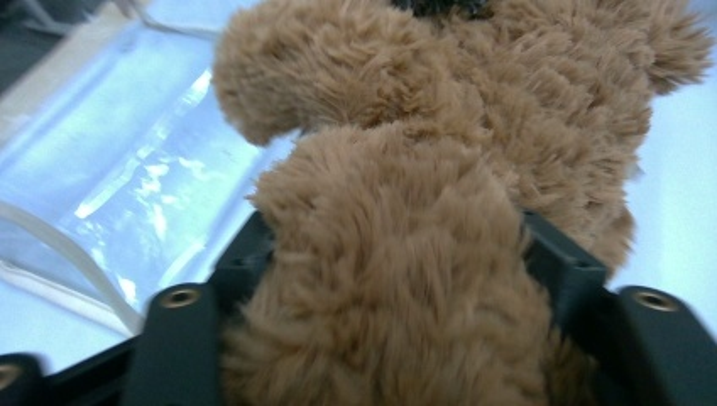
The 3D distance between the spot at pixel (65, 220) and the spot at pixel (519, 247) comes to 28.9 centimetres.
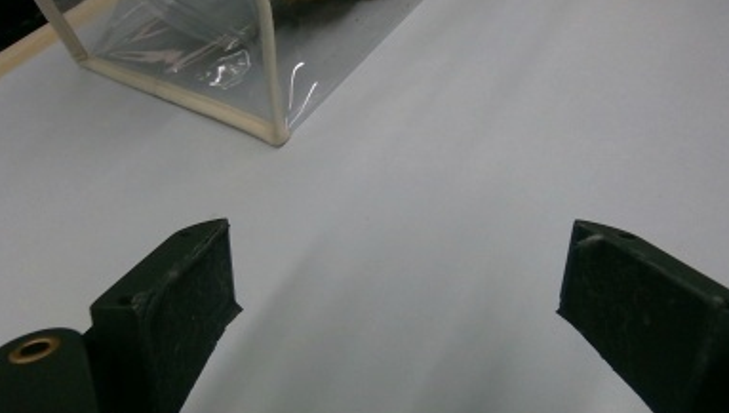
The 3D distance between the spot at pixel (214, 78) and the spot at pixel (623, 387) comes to 28.8 centimetres.
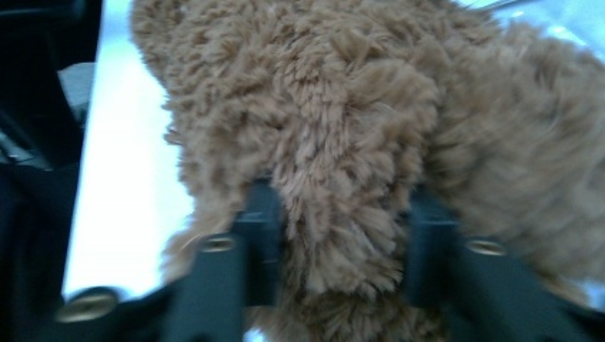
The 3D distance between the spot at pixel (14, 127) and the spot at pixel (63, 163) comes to 7.0 centimetres.
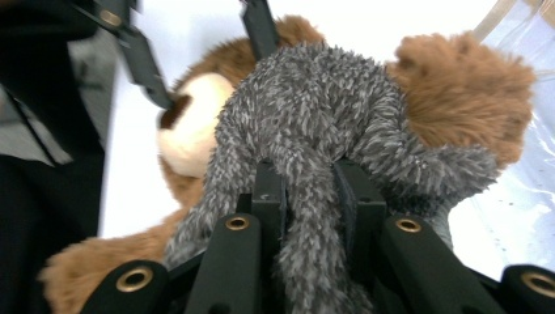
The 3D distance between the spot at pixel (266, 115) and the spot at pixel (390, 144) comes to 4.1 centimetres.
